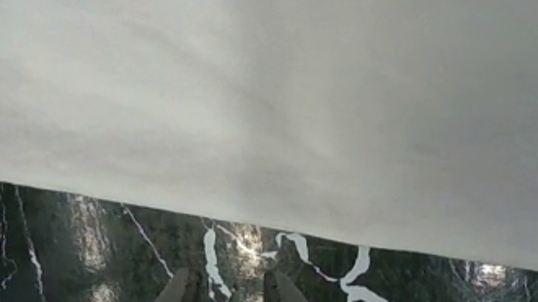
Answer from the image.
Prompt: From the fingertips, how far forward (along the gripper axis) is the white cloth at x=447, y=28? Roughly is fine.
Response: Approximately 6 cm

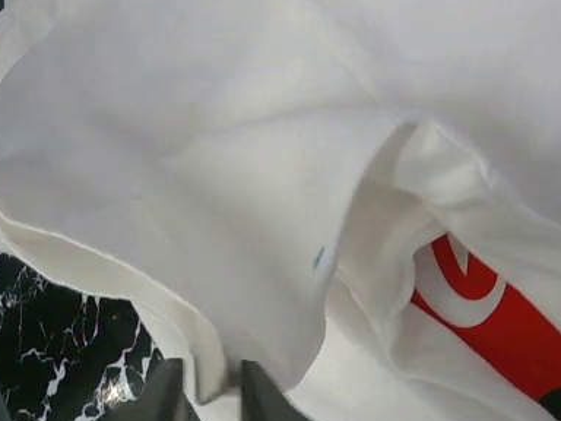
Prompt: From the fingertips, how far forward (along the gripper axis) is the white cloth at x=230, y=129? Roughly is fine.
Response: Approximately 10 cm

